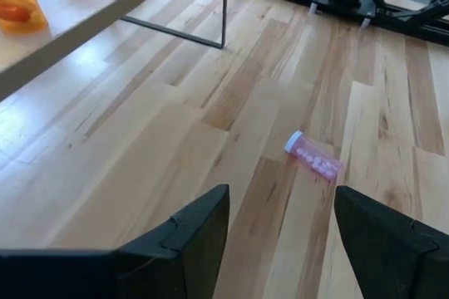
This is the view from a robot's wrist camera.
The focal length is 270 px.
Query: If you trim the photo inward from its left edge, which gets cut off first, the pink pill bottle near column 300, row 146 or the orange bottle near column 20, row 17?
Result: the orange bottle
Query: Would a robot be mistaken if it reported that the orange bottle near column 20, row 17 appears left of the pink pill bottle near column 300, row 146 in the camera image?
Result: no
